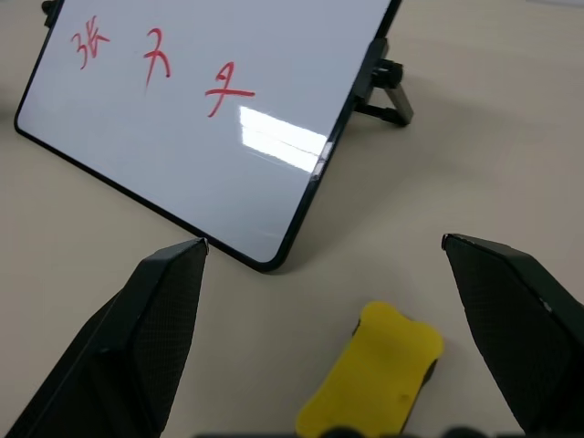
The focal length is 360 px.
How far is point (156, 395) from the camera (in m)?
0.07
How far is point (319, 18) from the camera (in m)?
0.19
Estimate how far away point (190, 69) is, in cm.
21.8
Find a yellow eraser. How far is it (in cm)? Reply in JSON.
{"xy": [374, 378], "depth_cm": 14.7}
